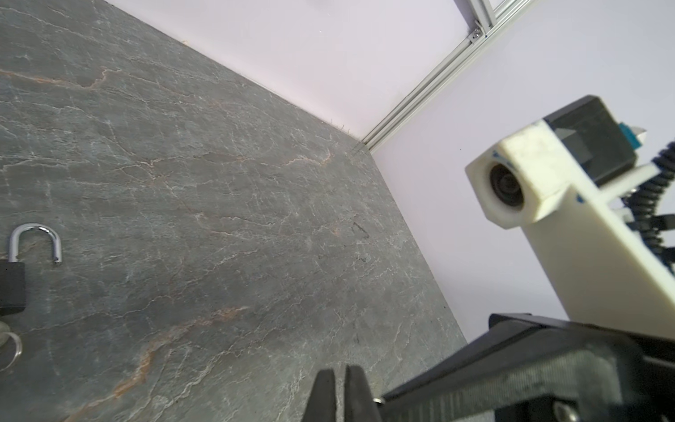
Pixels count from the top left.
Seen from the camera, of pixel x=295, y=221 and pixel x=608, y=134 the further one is pixel x=295, y=221.
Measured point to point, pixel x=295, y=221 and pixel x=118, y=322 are 243 mm apart.
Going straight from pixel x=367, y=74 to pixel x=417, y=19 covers 145 mm.
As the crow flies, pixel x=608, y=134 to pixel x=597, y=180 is 17 mm.
